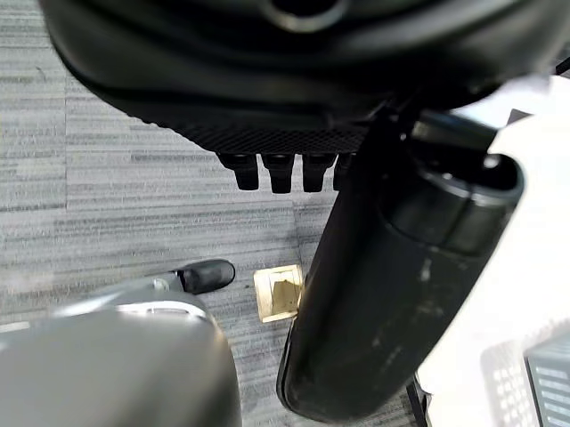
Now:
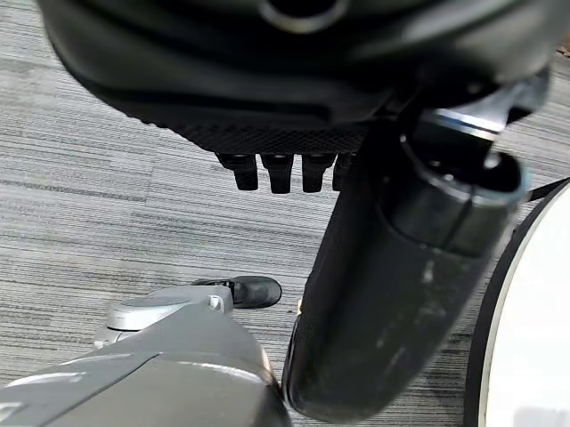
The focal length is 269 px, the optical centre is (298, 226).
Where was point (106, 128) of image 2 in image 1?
[3, 136]
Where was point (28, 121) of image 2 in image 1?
out of view
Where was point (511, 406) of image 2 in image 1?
hidden
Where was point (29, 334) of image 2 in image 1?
out of view
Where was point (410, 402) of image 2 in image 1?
hidden
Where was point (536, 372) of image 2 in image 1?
hidden
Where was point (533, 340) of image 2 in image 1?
hidden
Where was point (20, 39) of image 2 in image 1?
out of view
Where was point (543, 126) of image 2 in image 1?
hidden
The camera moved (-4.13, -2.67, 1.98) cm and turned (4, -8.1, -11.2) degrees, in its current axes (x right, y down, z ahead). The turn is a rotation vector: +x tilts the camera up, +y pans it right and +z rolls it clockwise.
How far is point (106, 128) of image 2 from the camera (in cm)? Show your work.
In image 1: (3, 136)
Lens distortion: too large to triangulate
Estimated depth ≈ 60.4 cm
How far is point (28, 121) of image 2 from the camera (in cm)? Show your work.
In image 1: out of view, so can't triangulate
Estimated depth ≈ 57.5 cm
